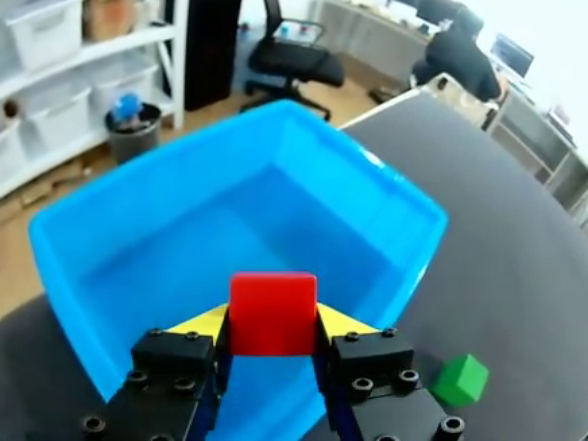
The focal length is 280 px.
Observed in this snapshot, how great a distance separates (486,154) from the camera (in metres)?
0.472

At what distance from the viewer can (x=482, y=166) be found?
1.411 ft

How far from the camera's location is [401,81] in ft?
8.499

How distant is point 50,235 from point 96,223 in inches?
1.30

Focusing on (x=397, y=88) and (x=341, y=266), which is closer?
(x=341, y=266)

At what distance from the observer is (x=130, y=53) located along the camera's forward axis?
1.074 metres

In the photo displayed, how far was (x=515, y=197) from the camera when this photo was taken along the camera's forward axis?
0.406 meters

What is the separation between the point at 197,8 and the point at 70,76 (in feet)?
2.291

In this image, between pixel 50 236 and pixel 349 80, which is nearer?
pixel 50 236

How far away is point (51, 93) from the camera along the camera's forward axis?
781 mm

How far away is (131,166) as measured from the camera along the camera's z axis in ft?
0.491

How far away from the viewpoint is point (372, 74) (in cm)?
265.3

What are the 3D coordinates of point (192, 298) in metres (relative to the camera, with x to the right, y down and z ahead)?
(-0.068, 0.054, 0.180)

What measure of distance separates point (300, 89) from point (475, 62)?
1293 mm

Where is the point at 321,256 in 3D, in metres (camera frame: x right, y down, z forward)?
(0.023, 0.030, 0.230)

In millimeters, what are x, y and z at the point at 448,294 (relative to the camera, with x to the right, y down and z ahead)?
(151, 74, 242)

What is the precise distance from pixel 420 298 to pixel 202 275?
18.4cm

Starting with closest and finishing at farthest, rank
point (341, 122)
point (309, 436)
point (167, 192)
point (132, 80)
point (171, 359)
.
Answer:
point (171, 359), point (309, 436), point (167, 192), point (132, 80), point (341, 122)

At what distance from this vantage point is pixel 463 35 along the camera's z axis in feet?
4.447

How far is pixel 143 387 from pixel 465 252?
32.7 cm

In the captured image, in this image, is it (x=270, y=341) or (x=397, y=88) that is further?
(x=397, y=88)

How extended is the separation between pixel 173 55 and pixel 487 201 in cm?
128.4

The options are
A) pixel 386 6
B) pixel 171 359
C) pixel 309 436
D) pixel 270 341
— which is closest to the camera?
pixel 171 359
